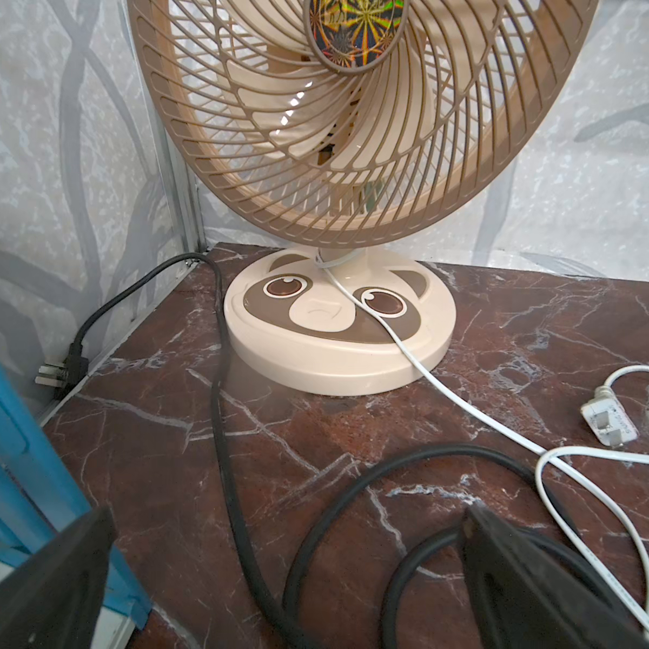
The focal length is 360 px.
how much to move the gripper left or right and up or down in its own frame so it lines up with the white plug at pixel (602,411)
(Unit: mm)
right 204 mm, then down 65 mm
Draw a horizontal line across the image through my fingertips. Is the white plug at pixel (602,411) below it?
no
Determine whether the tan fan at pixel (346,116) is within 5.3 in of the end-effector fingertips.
no
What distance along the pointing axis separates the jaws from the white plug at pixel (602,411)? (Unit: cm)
12.2 cm
